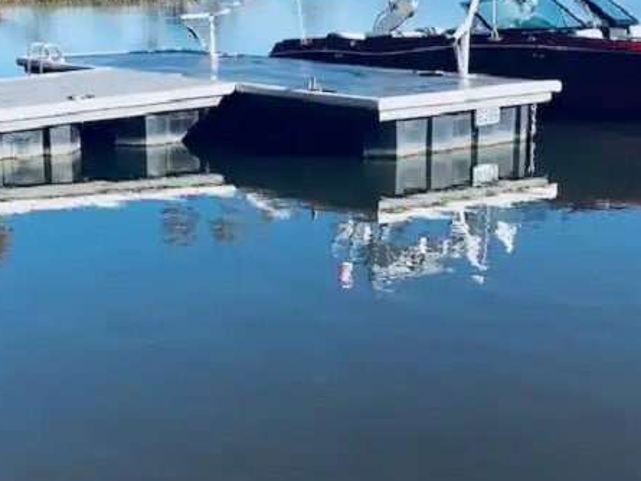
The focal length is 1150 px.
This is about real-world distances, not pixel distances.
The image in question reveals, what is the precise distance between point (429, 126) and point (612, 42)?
3350mm

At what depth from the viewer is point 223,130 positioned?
540 inches

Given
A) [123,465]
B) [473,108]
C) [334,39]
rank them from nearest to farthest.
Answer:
[123,465], [473,108], [334,39]

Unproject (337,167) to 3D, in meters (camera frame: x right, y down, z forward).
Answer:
(0.19, -0.76, 12.13)

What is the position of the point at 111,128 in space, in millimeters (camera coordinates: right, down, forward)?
(-2372, -1267, 13253)

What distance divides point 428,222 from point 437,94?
2575mm

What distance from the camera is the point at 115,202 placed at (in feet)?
34.6

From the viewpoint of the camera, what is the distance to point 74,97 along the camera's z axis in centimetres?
1247

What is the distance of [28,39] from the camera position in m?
26.7

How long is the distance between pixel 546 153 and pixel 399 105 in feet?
8.20

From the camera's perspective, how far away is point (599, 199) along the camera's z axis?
10.7 meters

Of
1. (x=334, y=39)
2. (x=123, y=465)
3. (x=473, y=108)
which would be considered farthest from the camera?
(x=334, y=39)

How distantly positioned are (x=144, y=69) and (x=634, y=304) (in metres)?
9.83

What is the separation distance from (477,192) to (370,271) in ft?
9.93

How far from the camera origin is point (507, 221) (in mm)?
9774

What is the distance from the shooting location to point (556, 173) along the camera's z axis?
39.4 feet

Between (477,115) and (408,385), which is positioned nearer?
(408,385)

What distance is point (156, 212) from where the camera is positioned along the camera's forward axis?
1019 cm

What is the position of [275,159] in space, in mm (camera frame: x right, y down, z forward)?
(-487, -896, 12775)

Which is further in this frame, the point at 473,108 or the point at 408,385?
the point at 473,108

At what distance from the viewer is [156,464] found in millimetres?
4981

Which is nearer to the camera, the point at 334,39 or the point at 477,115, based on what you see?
the point at 477,115

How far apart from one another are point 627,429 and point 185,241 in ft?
15.4
